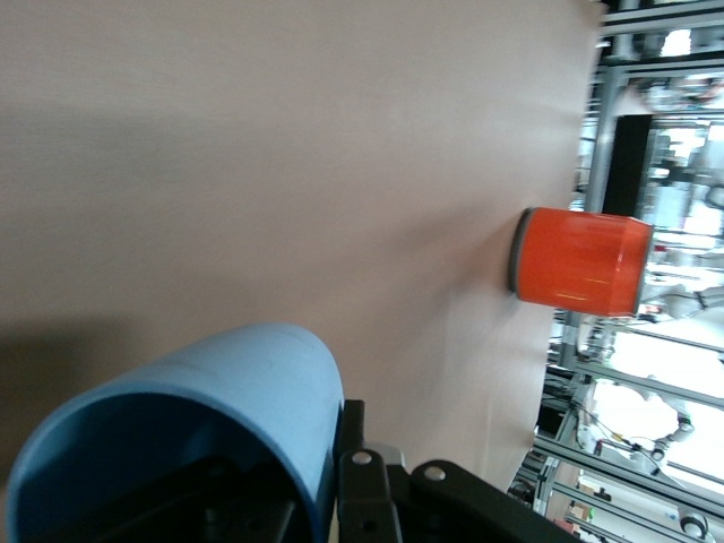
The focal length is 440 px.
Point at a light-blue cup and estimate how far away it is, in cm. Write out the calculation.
Location: (250, 395)
Opposite edges: (34, 433), (335, 433)
Span in the image = 335 - 34 = 301 px
Real span ≈ 7.3 cm
Distance = focal length × real span / span in the image = 440 × 7.3 / 301 = 10.7 cm
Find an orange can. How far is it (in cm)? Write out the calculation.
Location: (577, 260)
Opposite edges: (569, 308), (587, 213)
Span in the image = √((587 - 569)² + (308 - 213)²) = 97 px
Real span ≈ 16.1 cm
Distance = focal length × real span / span in the image = 440 × 16.1 / 97 = 73.0 cm
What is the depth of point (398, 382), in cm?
48.9
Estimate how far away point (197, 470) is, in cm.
11.0
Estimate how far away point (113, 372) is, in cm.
22.0
